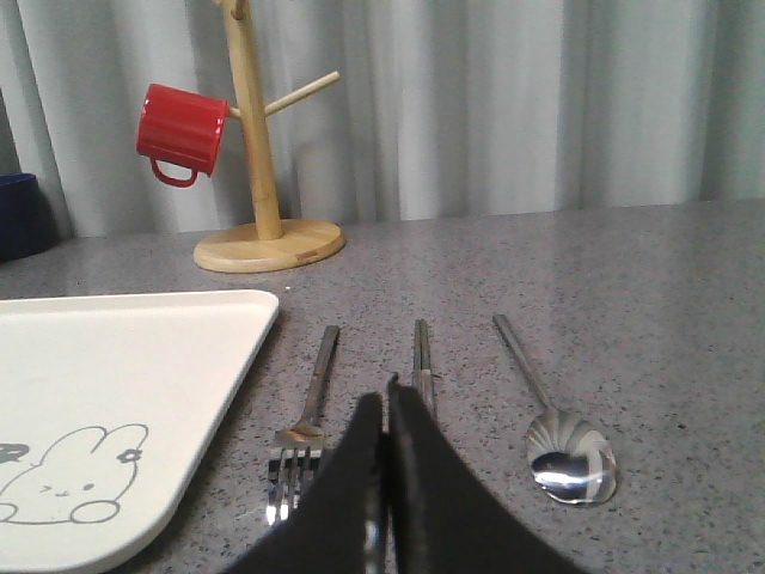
- What should the robot do to move the spoon at [571, 460] to where the fork at [299, 443] is? Give the distances along the camera's left/right, up/down and forward/back. Give it in centimeters. Count right and up and forward as positive.
= [-11.8, 0.5, 0.7]
- in the photo, which way should the gripper shift sideways to get in line with the tray at [121, 383]?
= left
